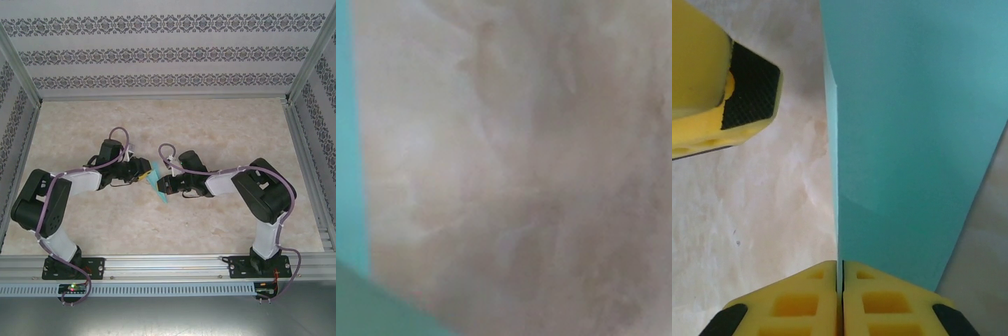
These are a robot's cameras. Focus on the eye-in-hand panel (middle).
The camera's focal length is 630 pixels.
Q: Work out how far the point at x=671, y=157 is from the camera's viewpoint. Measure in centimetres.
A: 31.3
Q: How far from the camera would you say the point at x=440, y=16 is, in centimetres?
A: 16.4
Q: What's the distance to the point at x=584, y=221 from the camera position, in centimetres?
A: 24.4
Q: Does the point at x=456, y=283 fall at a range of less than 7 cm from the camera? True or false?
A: false
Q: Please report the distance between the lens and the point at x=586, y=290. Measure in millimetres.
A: 253
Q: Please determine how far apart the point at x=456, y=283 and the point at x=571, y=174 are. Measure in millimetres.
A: 70
